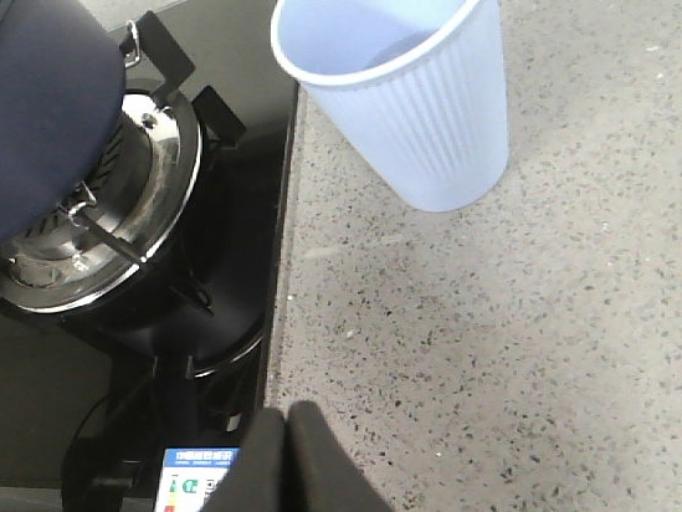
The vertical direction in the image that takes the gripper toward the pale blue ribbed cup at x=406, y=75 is up.
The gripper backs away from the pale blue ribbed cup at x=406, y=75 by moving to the left.
